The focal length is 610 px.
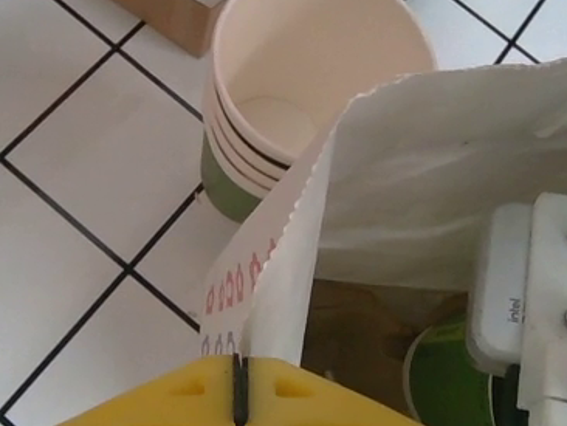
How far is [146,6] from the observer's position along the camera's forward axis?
0.367 meters

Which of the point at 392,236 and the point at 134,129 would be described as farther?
the point at 134,129

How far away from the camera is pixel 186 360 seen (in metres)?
0.341

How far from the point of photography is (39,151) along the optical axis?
1.144 ft

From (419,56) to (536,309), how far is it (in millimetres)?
132

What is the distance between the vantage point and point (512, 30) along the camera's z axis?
455 mm

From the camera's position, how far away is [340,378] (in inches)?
13.49

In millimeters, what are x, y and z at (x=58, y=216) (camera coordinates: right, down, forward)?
(-129, 2, 343)

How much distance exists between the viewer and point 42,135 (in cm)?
35.2

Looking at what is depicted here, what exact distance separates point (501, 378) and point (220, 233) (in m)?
0.229

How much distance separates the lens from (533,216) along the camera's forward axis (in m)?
0.154

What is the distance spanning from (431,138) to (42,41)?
0.285 meters

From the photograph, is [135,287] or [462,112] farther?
[135,287]

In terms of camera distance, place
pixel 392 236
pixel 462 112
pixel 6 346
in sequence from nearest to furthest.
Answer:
1. pixel 462 112
2. pixel 392 236
3. pixel 6 346

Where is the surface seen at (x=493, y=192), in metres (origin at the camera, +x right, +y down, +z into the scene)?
(0.066, -0.007, 0.199)

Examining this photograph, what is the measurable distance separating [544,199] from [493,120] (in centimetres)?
2.5

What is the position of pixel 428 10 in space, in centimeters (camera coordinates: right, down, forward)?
(10.5, -14.7, 44.2)

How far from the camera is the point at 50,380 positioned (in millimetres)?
322

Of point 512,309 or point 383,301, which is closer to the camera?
point 512,309

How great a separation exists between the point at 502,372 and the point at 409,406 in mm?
172

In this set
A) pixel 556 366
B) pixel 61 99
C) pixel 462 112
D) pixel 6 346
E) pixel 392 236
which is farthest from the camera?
pixel 61 99

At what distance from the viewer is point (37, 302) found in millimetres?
329

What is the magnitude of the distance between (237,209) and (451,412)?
0.144 meters
